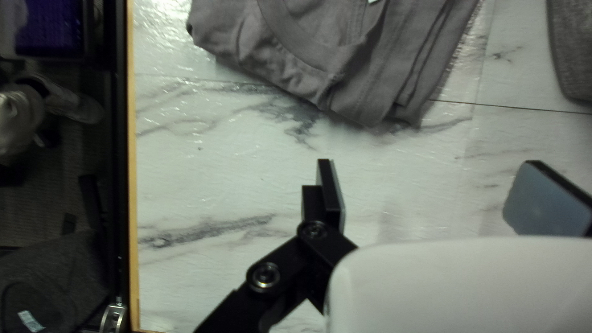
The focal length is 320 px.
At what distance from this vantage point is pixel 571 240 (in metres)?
0.080

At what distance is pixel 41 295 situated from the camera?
0.503 meters

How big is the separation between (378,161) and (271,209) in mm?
110

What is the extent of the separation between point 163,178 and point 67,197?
1248mm

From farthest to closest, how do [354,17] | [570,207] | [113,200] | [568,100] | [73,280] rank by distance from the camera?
[73,280], [113,200], [568,100], [354,17], [570,207]

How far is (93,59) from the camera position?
0.974ft

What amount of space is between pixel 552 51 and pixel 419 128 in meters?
0.122

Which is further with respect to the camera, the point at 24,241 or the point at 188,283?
the point at 24,241

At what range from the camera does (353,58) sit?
0.777 feet

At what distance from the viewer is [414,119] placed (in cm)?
27.7

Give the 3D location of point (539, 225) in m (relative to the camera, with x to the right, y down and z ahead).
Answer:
(0.101, 0.023, 0.130)

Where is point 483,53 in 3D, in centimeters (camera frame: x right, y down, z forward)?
(16.7, -9.7, 27.5)

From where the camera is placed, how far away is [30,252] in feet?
1.727

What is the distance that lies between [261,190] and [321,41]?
0.143 meters

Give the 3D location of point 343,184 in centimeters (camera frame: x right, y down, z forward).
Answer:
(5.3, 1.5, 30.6)

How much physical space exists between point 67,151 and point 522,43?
144.7 centimetres

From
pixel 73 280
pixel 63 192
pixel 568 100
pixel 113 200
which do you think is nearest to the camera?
pixel 568 100

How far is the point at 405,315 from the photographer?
64mm

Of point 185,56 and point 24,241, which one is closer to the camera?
point 185,56

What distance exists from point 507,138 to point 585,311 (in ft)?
0.883

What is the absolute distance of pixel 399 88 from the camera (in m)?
0.255

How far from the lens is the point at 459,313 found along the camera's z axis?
2.48 inches

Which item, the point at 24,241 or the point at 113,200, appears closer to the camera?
the point at 113,200
